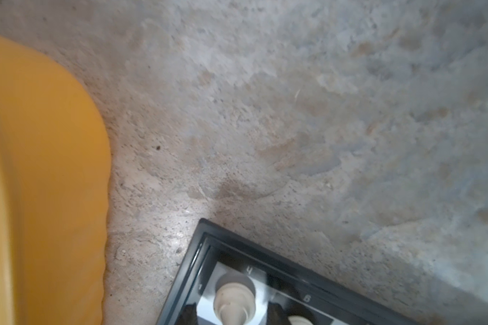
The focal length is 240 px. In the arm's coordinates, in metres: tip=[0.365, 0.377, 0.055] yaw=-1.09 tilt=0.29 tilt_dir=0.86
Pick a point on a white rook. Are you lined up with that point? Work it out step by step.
White rook: pixel (233, 302)
Going straight down, the gripper lands at: (228, 319)
Offset right in the image ≈ 0.002 m
Offset up in the image ≈ 0.004 m
Image right, in the arm's axes = (cos(yaw), sin(yaw)) = (cos(-1.09), sin(-1.09)) = (0.462, -0.887)
Image up, in the arm's axes = (-sin(yaw), cos(yaw)) = (0.887, 0.462)
Move = offset right × image right + offset up × image up = 0.002 × (0.462, -0.887) + 0.004 × (0.887, 0.462) = (0.004, 0.000) m
New position = tip + move = (0.365, 0.377) + (0.004, 0.000) = (0.369, 0.377) m
Length of the move = √(0.004² + 0.000²) = 0.004 m
Lined up (within 0.02 m)? 0.004 < 0.02, so yes
